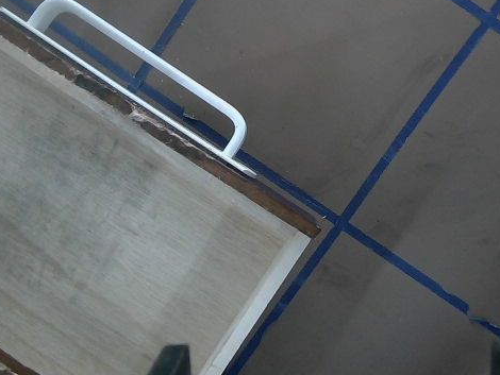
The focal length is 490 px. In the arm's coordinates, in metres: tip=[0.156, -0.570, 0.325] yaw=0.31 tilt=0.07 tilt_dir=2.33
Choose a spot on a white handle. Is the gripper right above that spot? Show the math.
White handle: pixel (56, 5)
Spot straight below the gripper: (327, 219)
Error right in the picture ≈ -0.181 m
Error up in the picture ≈ 0.167 m
Picture right, in the arm's axes = (cos(yaw), sin(yaw)) = (cos(0.31), sin(0.31)) = (0.952, 0.305)
Picture up, in the arm's axes = (-sin(yaw), cos(yaw)) = (-0.305, 0.952)
Move = error right · picture right + error up · picture up = -0.181 · (0.952, 0.305) + 0.167 · (-0.305, 0.952) = (-0.223, 0.104) m
New position = tip + move = (0.156, -0.570) + (-0.223, 0.104) = (-0.067, -0.466) m
Length of the move = √((-0.223)² + 0.104²) = 0.246 m
Lined up (within 0.02 m)? 0.246 ≥ 0.02, so no
